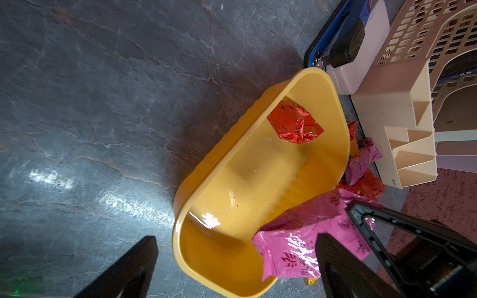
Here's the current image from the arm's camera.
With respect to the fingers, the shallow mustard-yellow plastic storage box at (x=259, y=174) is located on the right.
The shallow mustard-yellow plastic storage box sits 25 centimetres from the camera.
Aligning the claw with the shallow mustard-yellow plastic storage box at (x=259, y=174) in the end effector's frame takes 3 centimetres right and 6 centimetres down.
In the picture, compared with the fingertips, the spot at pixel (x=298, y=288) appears lower.
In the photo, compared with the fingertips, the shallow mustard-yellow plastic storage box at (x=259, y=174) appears higher.
